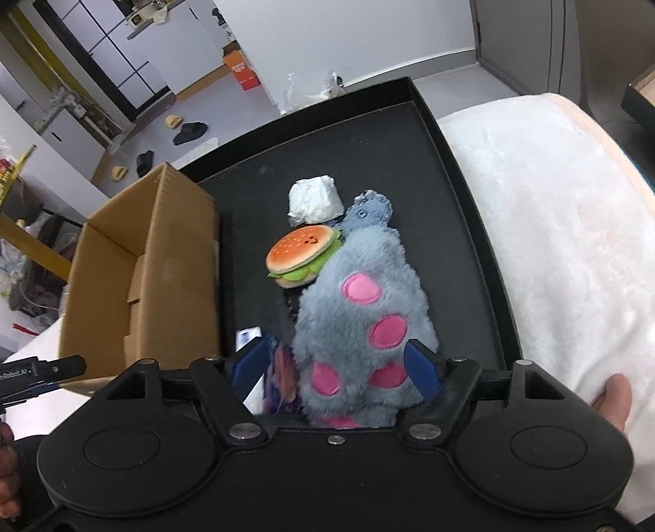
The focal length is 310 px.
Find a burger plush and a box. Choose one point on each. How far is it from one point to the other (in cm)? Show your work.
Burger plush: at (297, 259), depth ≈ 21.8 cm
Box: at (112, 300), depth ≈ 28.7 cm
Offset in the image plane ≈ 23.8 cm
Depth offset = 28.7 - 21.8 = 6.9 cm
Straight-line distance = √(offset in the image plane² + depth offset²) = √(23.8² + 6.9²) = 24.8 cm
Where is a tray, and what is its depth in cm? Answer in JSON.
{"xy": [376, 137], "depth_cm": 29.7}
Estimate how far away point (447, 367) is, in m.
0.092
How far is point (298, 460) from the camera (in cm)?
4.8
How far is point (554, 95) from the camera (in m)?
0.240
